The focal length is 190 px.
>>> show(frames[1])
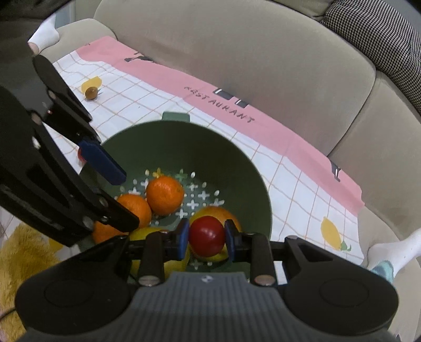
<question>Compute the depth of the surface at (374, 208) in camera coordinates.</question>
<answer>0.385 m.</answer>
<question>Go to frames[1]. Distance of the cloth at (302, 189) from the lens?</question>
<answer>0.326 m.</answer>
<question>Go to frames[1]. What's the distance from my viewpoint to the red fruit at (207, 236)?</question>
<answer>0.132 m.</answer>
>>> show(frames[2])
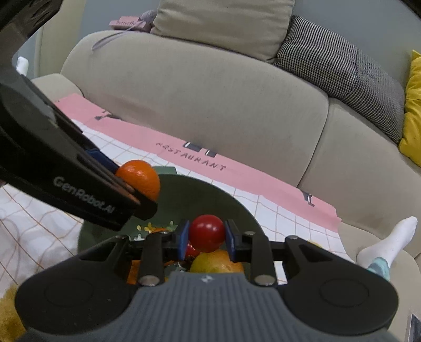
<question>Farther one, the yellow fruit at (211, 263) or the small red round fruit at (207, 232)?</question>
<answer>The yellow fruit.</answer>
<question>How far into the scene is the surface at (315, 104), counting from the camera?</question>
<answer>0.435 m.</answer>
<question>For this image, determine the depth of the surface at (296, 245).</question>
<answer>0.081 m.</answer>
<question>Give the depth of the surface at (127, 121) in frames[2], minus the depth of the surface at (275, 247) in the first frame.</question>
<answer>0.437 m.</answer>
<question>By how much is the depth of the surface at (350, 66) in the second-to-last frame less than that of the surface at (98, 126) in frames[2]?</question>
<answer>0.122 m.</answer>
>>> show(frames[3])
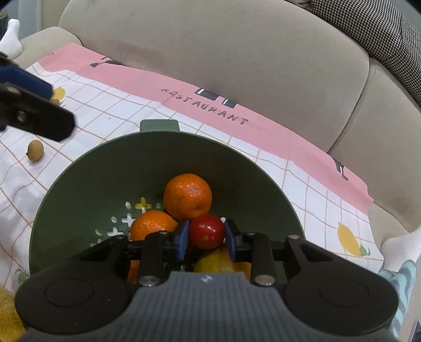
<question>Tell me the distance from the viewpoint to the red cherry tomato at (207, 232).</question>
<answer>0.129 m.</answer>
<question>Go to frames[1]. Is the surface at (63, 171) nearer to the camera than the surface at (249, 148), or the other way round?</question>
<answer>The surface at (63, 171).</answer>
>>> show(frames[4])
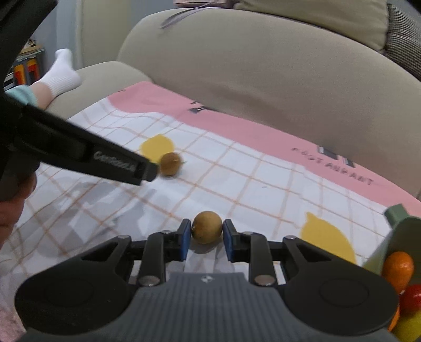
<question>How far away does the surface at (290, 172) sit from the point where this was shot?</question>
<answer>0.253 m.</answer>
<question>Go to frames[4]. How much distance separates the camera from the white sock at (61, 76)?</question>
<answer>0.324 m.</answer>
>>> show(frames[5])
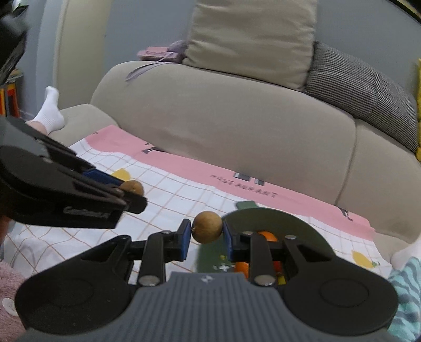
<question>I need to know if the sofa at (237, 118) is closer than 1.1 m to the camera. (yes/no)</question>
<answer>Yes.</answer>
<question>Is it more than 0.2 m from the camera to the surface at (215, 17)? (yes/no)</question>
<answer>Yes.</answer>
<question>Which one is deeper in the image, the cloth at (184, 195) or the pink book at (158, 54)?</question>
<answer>The pink book.</answer>
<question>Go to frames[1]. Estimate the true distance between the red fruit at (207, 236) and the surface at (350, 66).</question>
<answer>0.469 m.</answer>
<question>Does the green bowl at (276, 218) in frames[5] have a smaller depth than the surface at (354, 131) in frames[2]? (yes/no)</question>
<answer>Yes.</answer>
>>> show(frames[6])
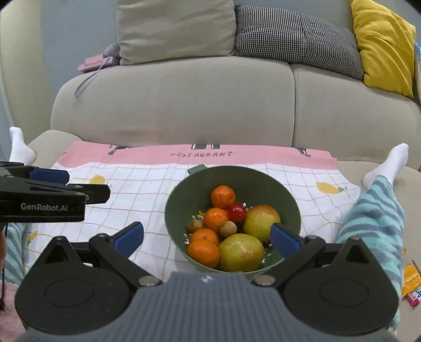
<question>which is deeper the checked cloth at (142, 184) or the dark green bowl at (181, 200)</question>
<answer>The checked cloth.</answer>
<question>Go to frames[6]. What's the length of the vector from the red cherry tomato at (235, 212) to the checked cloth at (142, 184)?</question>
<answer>0.236 m.</answer>
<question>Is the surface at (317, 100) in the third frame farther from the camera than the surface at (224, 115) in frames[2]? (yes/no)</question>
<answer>No.</answer>
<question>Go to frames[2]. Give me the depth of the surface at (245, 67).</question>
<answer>0.453 m.</answer>
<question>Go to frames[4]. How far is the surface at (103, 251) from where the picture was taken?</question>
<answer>0.074 m.</answer>
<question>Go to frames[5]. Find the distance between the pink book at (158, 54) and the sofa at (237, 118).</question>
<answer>0.434 m.</answer>
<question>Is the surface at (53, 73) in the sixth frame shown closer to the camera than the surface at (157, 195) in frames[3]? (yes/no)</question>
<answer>No.</answer>
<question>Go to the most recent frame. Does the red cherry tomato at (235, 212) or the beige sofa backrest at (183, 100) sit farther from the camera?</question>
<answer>The beige sofa backrest.</answer>
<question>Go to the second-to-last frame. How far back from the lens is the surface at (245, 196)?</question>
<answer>0.433 m.</answer>
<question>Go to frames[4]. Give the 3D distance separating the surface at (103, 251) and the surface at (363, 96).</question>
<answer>0.459 m.</answer>
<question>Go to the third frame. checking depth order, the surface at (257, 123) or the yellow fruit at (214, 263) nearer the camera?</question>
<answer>The yellow fruit at (214, 263).</answer>
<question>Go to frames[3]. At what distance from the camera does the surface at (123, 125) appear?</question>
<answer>0.252 m.</answer>
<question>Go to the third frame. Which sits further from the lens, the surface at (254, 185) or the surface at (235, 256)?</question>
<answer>The surface at (254, 185).</answer>
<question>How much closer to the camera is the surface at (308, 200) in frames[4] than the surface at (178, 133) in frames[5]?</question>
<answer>0.362 m.</answer>
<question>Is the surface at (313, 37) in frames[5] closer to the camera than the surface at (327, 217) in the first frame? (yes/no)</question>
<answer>No.</answer>
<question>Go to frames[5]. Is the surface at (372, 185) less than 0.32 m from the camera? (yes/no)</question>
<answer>No.</answer>
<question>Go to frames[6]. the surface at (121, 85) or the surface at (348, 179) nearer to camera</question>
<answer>The surface at (348, 179).</answer>
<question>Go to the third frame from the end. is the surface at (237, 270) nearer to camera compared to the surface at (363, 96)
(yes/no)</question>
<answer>Yes.</answer>
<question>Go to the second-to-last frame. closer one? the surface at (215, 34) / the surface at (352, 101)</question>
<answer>The surface at (352, 101).</answer>
